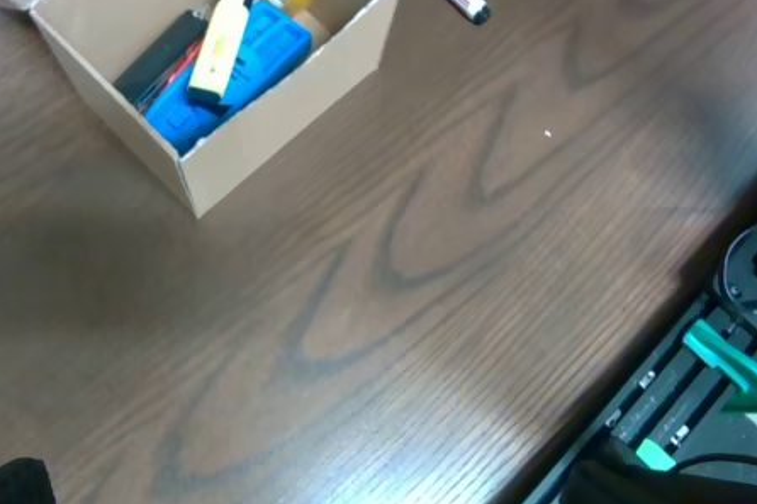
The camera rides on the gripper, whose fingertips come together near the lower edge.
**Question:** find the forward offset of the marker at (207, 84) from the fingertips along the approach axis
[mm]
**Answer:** 337 mm

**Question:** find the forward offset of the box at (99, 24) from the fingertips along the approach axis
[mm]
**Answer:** 349 mm

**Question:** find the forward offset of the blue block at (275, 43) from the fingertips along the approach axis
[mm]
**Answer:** 386 mm

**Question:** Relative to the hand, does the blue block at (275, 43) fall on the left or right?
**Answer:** left

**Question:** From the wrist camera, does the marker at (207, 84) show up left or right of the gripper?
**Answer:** left

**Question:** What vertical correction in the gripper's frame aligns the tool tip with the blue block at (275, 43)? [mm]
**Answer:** up 61 mm

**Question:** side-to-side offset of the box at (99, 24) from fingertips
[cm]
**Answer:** left 13.9 cm

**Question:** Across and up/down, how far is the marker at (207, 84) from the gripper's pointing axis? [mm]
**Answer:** left 65 mm / up 36 mm

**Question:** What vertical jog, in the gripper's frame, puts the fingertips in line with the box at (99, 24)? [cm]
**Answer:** up 7.4 cm

